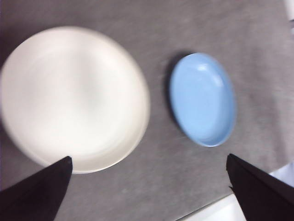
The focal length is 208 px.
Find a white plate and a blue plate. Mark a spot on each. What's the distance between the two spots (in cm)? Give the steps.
White plate: pixel (74, 96), depth ≈ 30.4 cm
Blue plate: pixel (203, 98), depth ≈ 46.5 cm
Difference in the image plane ≈ 22.9 cm
Depth difference = 46.5 − 30.4 = 16.1 cm
Straight-line distance = √(difference in the image plane² + depth difference²) = √(22.9² + 16.1²) = 28.0 cm
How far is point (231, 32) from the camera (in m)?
0.595
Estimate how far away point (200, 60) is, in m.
0.459
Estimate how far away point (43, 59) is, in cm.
28.6
